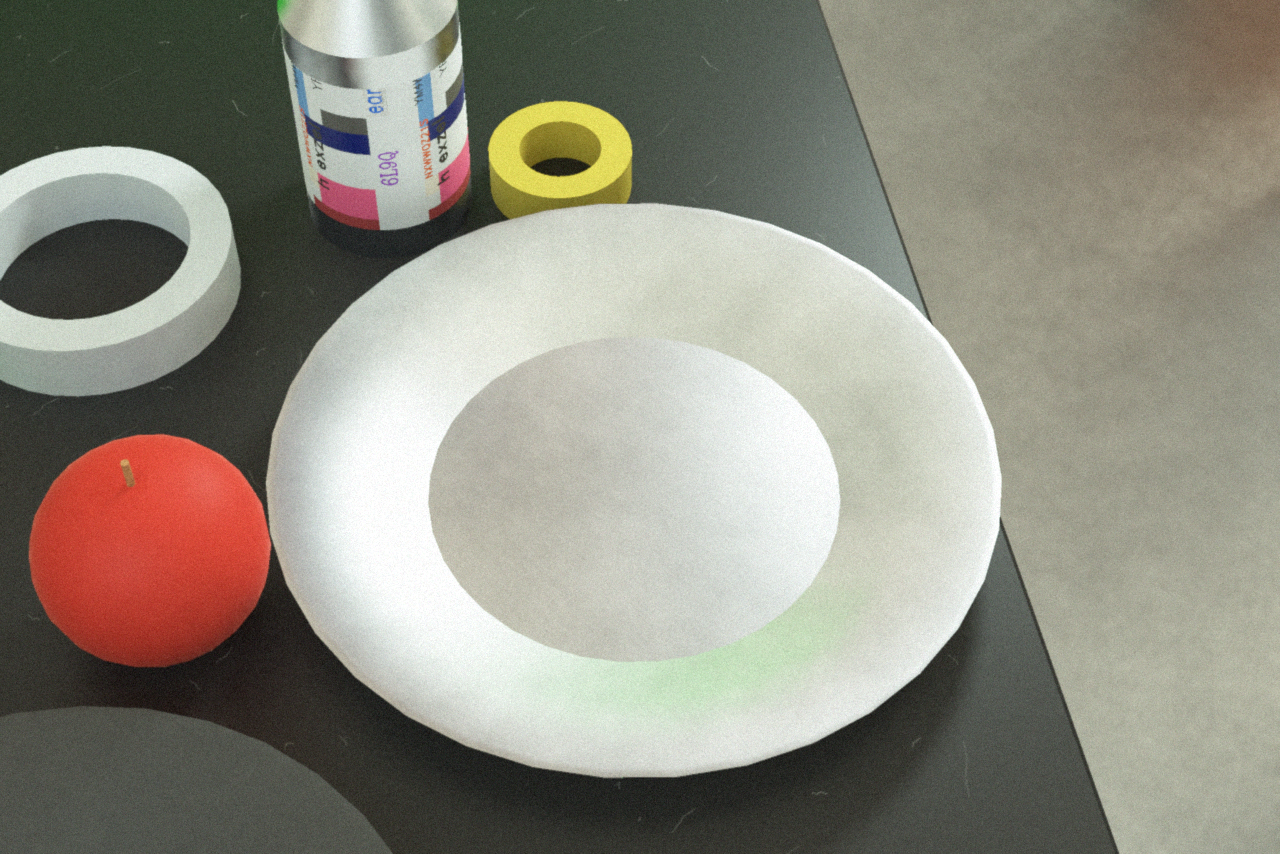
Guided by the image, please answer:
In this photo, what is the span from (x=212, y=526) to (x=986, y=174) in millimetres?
1660

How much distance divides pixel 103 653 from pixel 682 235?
0.263 m

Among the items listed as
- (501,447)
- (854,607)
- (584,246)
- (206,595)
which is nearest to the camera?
(206,595)

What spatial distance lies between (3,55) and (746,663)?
0.428m

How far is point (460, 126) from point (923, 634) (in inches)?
10.22

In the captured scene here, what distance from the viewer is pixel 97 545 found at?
57.2cm

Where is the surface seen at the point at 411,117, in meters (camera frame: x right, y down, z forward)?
(-0.081, -0.110, 0.688)

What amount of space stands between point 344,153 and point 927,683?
11.03 inches

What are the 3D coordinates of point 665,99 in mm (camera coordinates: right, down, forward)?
(11, -135, 798)

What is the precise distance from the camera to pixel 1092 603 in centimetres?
176.4

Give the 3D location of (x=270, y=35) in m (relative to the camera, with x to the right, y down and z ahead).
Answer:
(-0.157, -0.166, 0.821)

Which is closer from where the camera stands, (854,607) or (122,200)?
(854,607)

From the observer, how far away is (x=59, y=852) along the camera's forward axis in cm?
56.9

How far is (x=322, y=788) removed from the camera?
1.857 ft

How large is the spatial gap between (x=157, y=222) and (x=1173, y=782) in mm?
1169

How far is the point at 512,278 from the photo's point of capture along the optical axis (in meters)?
0.711

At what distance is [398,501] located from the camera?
65.3 centimetres

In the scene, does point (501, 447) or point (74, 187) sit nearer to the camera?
point (501, 447)

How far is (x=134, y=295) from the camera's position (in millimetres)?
723

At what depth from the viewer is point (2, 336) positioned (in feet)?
2.219

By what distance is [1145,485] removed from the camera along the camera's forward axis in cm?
185.3

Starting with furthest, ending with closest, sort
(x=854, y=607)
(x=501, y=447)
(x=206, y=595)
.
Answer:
1. (x=501, y=447)
2. (x=854, y=607)
3. (x=206, y=595)
